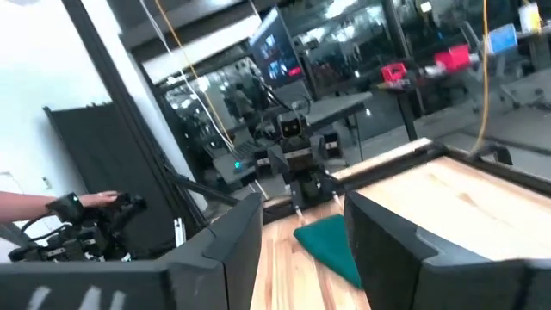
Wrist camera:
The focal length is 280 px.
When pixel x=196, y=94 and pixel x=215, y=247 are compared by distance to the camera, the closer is pixel x=215, y=247.
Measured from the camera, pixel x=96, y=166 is two hundred eighty-six centimetres away.
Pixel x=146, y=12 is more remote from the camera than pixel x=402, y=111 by seventy-four centimetres.
